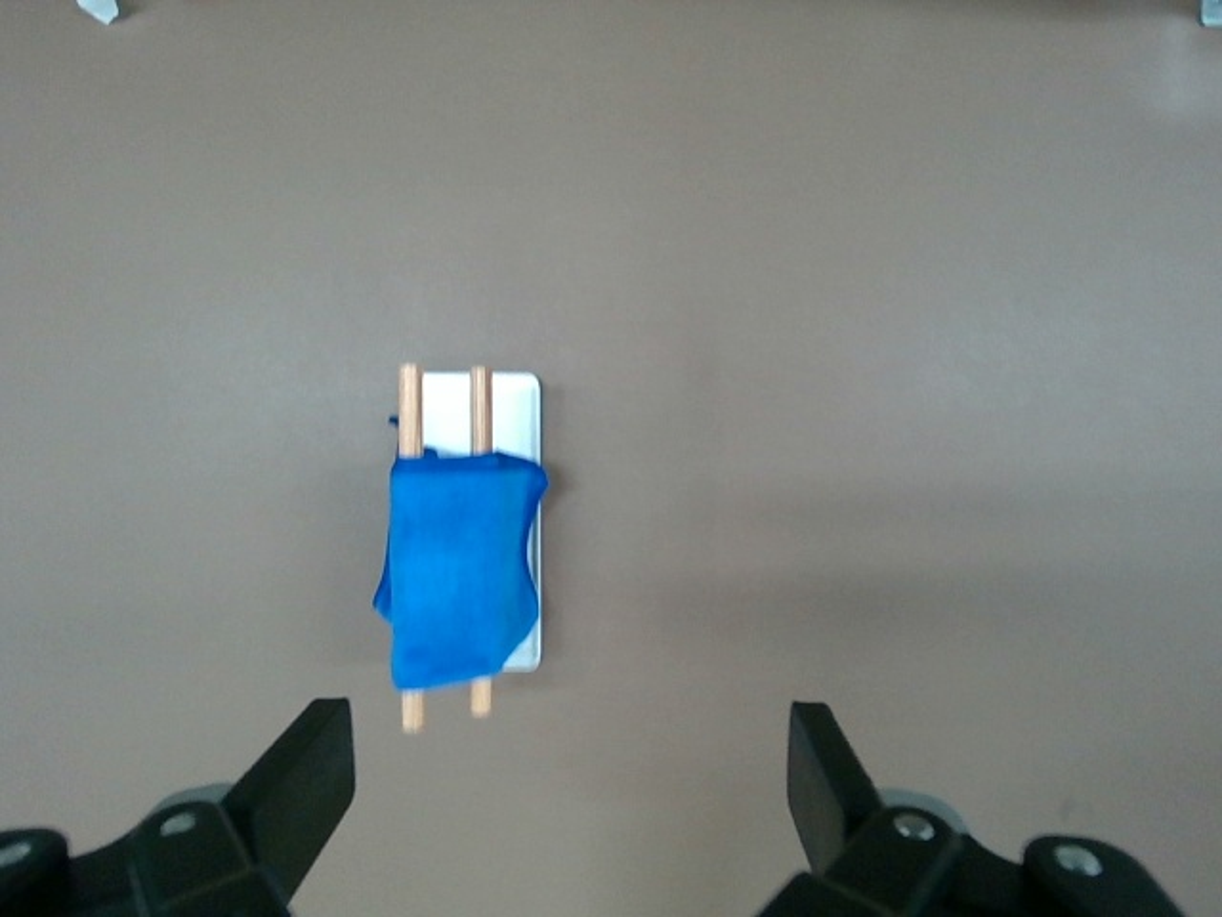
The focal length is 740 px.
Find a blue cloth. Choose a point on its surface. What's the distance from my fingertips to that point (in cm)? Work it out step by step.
Where the fingertips would meet: pixel (570, 746), depth: about 16.4 cm
Blue cloth: pixel (455, 597), depth: about 49.7 cm
Forward = object depth - fingertip depth = 49.7 - 16.4 = 33.3 cm
Right of the fingertips: about -9.8 cm
Down from the fingertips: about 2.5 cm
Total distance = sqrt(forward^2 + right^2 + down^2) = sqrt(33.3^2 + (-9.8)^2 + 2.5^2) = 34.8 cm
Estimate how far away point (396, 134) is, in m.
0.601
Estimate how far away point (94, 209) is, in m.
0.603
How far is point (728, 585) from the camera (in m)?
0.617
